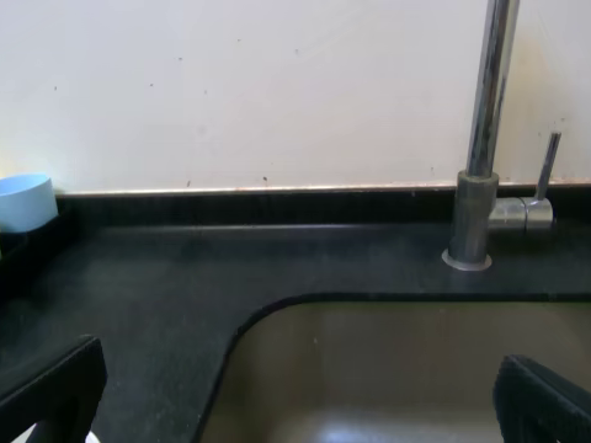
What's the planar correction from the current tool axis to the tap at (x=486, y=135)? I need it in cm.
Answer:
17.3 right / 3.0 down
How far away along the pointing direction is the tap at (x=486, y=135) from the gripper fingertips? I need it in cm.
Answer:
31.3
